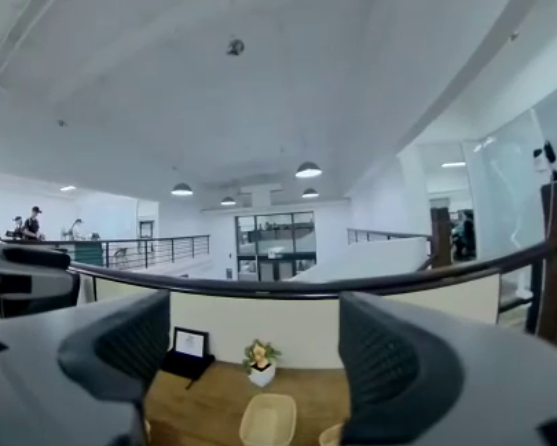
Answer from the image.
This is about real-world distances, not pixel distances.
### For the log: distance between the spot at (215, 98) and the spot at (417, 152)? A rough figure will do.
3.3 meters

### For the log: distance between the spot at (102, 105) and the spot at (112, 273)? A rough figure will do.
3.5 meters

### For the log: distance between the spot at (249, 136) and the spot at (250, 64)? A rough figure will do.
1.9 meters

